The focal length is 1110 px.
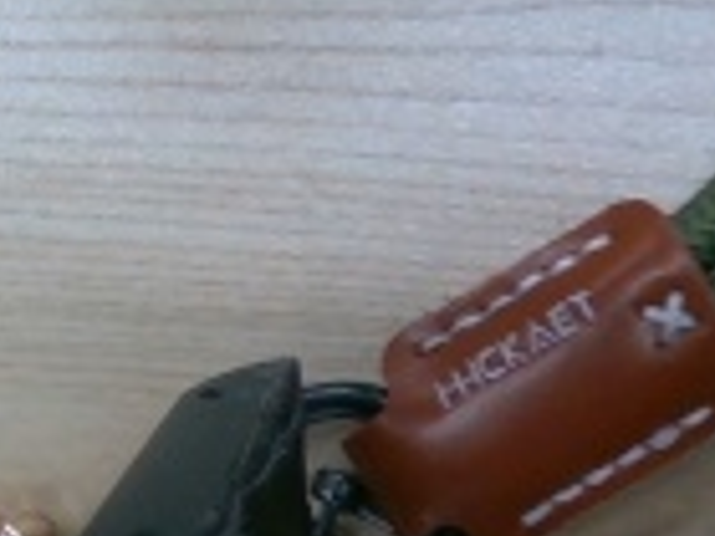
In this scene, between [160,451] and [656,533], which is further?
[656,533]

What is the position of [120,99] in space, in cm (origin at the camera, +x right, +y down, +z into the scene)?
(-2.6, -1.8, 12.9)

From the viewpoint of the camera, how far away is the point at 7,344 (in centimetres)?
13.1

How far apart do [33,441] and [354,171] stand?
0.158 feet

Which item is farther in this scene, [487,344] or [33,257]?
[33,257]

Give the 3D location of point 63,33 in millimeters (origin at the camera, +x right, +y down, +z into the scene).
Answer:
(-32, -26, 131)

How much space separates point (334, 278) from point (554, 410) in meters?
0.03

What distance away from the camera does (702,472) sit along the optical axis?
11.4 centimetres

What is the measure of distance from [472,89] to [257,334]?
35 millimetres

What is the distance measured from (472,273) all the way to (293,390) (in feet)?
0.08

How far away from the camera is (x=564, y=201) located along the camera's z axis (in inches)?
4.65

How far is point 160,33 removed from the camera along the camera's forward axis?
0.13 m

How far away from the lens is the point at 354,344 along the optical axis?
0.402 feet

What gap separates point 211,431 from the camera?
85 mm

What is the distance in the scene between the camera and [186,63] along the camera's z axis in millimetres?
128

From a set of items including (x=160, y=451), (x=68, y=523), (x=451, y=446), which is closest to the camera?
(x=160, y=451)

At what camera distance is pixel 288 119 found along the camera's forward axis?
0.410 feet

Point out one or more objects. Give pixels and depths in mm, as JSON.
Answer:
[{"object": "keychain", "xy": [554, 380], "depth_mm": 106}]
